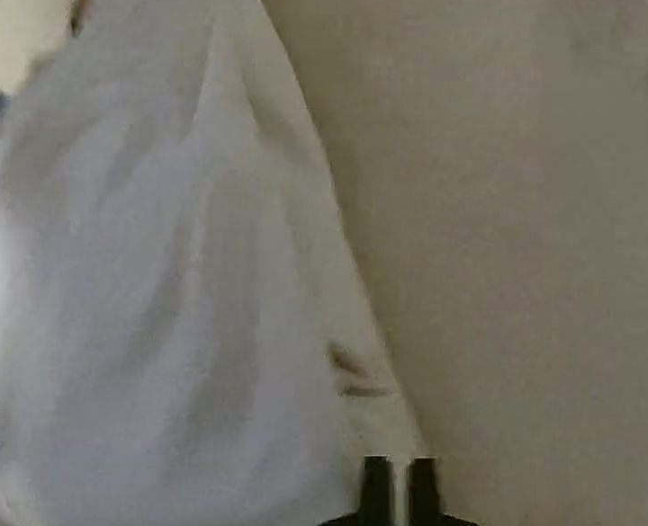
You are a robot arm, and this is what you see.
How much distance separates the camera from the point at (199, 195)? approximately 15.5 centimetres
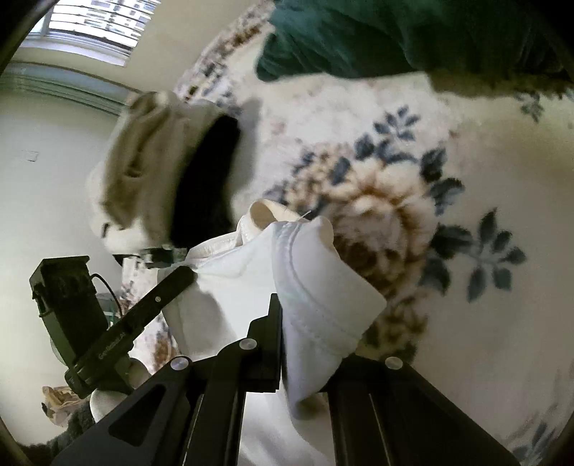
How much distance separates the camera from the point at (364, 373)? approximately 6.3 centimetres
